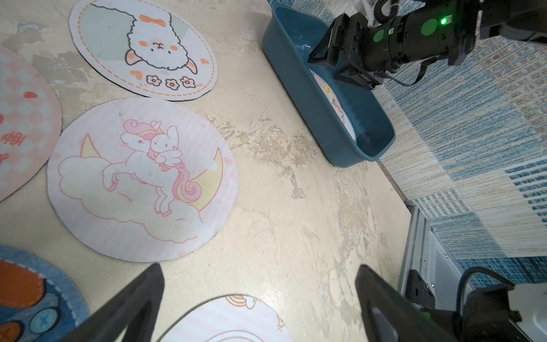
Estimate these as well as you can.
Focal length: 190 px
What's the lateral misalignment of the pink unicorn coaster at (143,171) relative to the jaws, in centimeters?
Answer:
left: 12.6 centimeters
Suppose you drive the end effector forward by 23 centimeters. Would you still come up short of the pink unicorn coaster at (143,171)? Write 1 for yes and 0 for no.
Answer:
0
